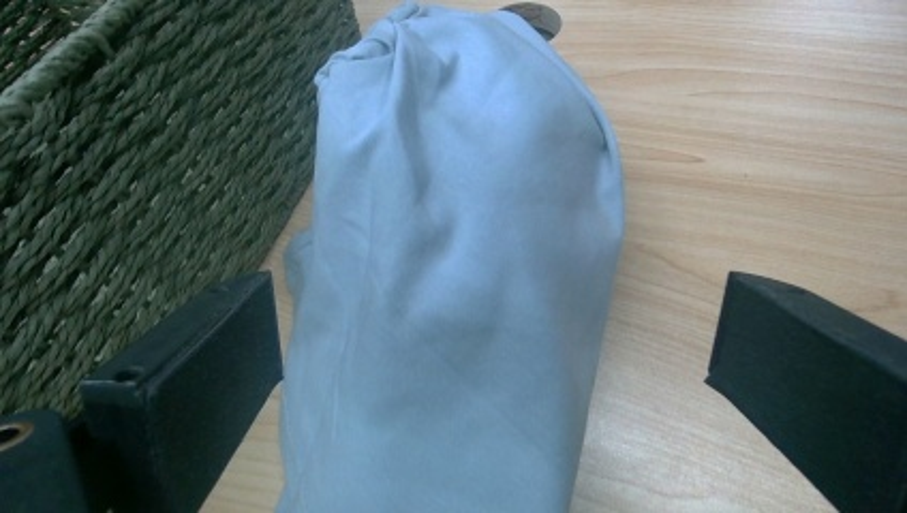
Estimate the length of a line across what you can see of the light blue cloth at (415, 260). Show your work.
True size ≈ 13.7 cm
Opposite edges: (287, 256), (614, 268)
Size in the image = √((614 − 287)² + (268 − 256)²) = 327 px
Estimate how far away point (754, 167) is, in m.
0.223
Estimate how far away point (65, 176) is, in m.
0.135
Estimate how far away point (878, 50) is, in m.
0.252
